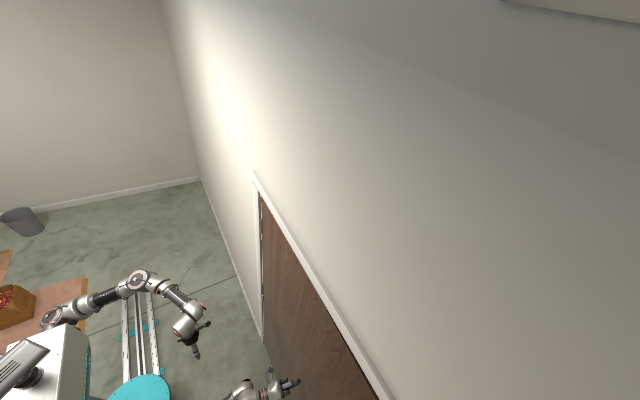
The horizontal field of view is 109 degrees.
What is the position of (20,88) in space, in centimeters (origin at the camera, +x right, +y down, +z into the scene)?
(-276.3, -102.9, 211.5)

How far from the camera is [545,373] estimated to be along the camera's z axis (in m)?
0.20

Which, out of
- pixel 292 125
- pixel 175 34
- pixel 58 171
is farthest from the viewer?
pixel 58 171

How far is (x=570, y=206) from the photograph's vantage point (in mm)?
164

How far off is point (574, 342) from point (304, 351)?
0.90 metres

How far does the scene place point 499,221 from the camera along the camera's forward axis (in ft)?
0.67

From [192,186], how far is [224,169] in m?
2.51

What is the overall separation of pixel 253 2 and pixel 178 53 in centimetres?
196.1

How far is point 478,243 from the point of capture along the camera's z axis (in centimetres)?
22.5

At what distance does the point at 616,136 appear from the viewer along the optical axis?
0.14 meters

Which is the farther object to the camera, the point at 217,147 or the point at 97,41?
the point at 97,41

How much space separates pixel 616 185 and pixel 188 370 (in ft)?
8.90

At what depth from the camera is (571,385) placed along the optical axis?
191 mm

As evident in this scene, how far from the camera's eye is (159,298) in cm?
235.6

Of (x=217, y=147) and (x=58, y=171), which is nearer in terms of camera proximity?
(x=217, y=147)

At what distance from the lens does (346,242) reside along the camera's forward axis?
1.428 feet

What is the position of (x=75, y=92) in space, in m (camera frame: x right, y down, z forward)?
(-2.470, -1.086, 2.316)

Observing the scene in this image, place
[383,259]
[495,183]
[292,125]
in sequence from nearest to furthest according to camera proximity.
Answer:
1. [495,183]
2. [383,259]
3. [292,125]

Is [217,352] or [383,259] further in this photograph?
[217,352]

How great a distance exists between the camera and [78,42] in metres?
2.12

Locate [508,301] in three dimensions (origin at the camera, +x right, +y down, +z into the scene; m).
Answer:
(0.177, 0.096, 0.216)

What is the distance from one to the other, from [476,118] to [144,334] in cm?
291.6

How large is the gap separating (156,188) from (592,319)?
163.88 inches
